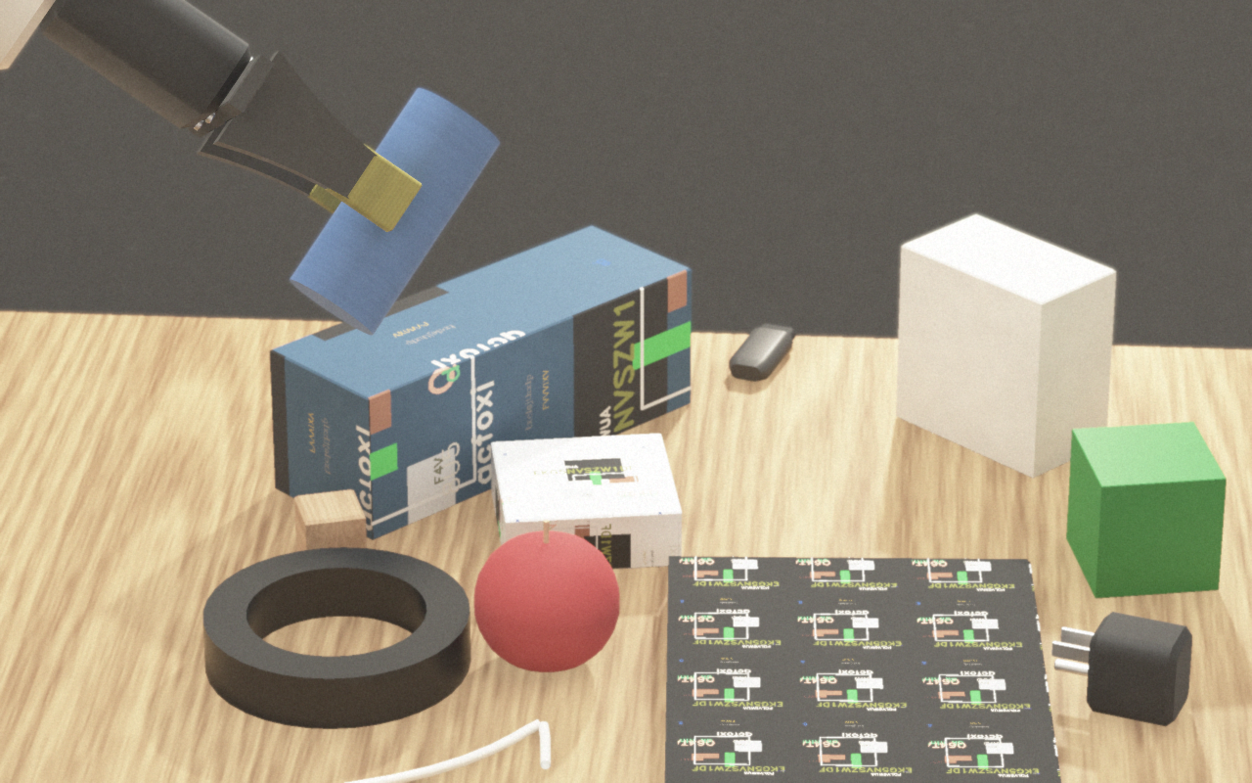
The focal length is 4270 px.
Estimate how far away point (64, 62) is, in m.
4.82
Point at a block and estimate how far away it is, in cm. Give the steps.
Location: (1145, 509)
Edges: (1141, 425), (1151, 594)
Apparent span = √((1151 - 1141)² + (594 - 425)²) = 169 px
Real span ≈ 7.6 cm
Distance = focal length × real span / apparent span = 4270 × 7.6 / 169 = 192.0 cm
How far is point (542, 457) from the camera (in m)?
1.91
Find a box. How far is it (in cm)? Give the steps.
Location: (481, 375)
Edges: (274, 463), (691, 301)
Apparent span = √((691 - 274)² + (463 - 301)²) = 447 px
Real span ≈ 21.3 cm
Distance = focal length × real span / apparent span = 4270 × 21.3 / 447 = 203.5 cm
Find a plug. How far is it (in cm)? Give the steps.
Location: (1131, 667)
Edges: (1051, 651), (1188, 678)
Apparent span = √((1188 - 1051)² + (678 - 651)²) = 140 px
Real span ≈ 5.8 cm
Distance = focal length × real span / apparent span = 4270 × 5.8 / 140 = 176.9 cm
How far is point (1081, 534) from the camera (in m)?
1.87
